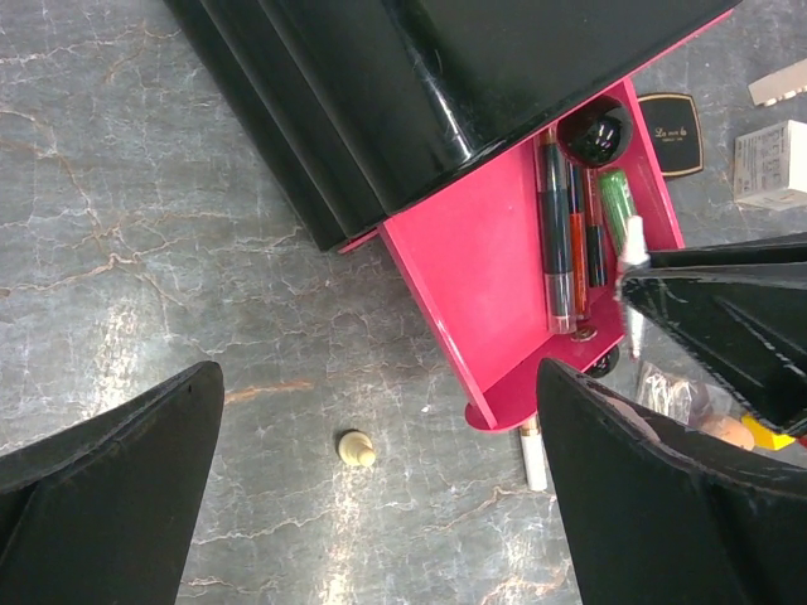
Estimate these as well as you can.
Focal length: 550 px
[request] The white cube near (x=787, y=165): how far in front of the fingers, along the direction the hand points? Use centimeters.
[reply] 27.1 centimeters.
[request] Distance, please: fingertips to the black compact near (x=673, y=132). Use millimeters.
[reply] 386 millimeters.
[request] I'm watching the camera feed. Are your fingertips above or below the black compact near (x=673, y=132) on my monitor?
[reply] Below.
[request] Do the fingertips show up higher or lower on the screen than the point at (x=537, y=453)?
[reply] Higher.
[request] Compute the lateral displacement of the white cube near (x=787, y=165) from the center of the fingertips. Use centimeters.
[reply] Right: 32.0 centimeters.
